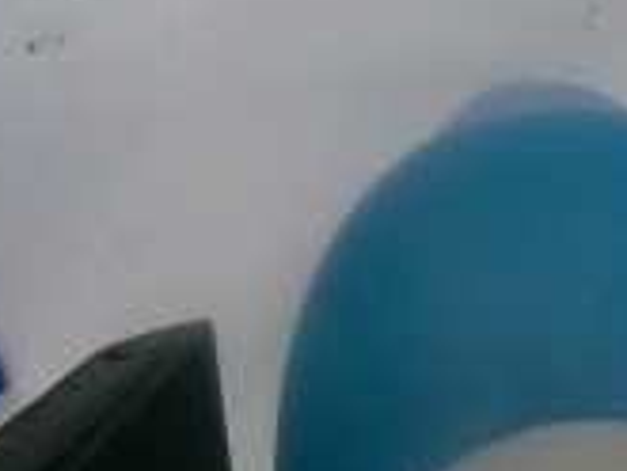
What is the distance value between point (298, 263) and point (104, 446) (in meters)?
0.161

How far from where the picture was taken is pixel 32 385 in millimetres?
258

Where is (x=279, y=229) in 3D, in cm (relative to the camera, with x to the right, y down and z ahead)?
(-0.8, -0.1, 23.7)

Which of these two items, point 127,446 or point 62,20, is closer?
point 127,446

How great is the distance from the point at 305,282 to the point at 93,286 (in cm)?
6.0

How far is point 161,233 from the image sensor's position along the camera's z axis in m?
0.244

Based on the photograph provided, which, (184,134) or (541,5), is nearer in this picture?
(541,5)

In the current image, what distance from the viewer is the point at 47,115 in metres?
0.246

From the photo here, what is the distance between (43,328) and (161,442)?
177 millimetres

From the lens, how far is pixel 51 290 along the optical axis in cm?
25.3

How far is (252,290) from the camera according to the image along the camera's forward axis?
0.242m

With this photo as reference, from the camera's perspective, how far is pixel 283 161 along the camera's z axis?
23.4 cm

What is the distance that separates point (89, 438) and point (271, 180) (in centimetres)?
16.1

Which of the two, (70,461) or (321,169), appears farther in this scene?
(321,169)

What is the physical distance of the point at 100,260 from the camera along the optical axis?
0.818 feet

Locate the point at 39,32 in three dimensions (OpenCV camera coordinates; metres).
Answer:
(-0.069, -0.052, 0.243)

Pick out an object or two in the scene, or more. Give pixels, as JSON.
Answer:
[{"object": "blue bottle", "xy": [564, 362]}]

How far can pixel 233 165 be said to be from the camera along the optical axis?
0.779ft
